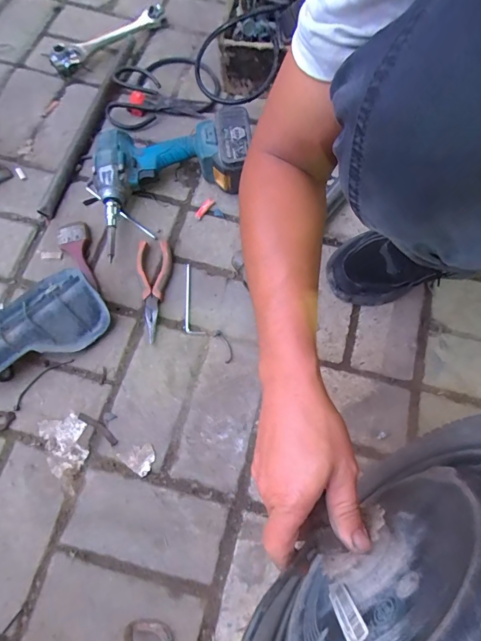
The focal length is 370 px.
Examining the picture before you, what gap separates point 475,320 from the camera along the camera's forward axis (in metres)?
0.539

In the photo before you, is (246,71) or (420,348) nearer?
(420,348)

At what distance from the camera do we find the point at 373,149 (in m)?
0.183

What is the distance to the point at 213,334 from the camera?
0.524m

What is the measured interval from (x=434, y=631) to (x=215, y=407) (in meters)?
0.334

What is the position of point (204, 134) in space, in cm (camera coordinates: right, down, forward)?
(-5.3, -27.6, 54.7)

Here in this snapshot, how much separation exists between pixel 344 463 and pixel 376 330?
0.312m

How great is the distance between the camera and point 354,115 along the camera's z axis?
0.186m

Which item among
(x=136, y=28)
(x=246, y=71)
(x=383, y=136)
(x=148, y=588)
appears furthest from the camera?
(x=136, y=28)

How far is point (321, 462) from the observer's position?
251 mm

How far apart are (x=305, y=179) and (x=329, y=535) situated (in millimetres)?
290

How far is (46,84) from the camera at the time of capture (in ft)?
2.180

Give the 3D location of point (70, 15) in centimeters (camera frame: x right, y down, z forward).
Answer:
(-31.3, -56.3, 68.8)

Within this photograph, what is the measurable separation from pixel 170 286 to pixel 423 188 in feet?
1.363

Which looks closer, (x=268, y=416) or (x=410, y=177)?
(x=410, y=177)

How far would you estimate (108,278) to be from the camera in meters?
0.553

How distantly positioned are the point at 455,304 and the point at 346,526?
16.60 inches

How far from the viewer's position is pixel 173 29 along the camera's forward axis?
28.11 inches

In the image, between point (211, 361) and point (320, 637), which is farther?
point (211, 361)

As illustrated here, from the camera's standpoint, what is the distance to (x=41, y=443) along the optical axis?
0.476m

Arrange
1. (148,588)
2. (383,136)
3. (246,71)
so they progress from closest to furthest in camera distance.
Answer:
(383,136) → (148,588) → (246,71)

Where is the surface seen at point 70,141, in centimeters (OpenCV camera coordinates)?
(-28.6, -30.2, 62.7)

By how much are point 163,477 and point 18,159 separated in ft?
1.828
